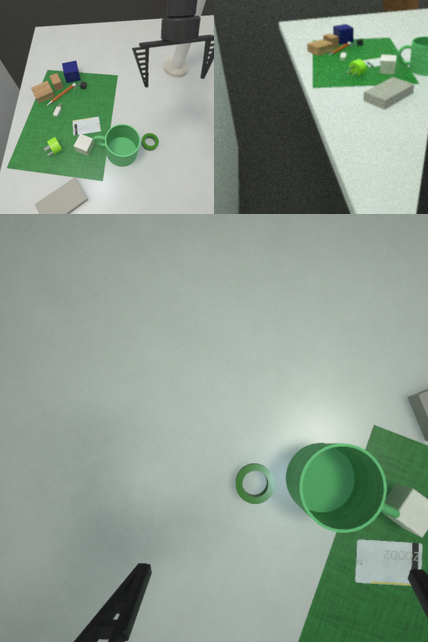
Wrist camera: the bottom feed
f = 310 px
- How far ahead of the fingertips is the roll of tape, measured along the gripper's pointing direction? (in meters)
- 0.22 m.
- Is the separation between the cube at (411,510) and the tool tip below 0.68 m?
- Yep.
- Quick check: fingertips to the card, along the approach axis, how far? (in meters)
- 0.20 m.
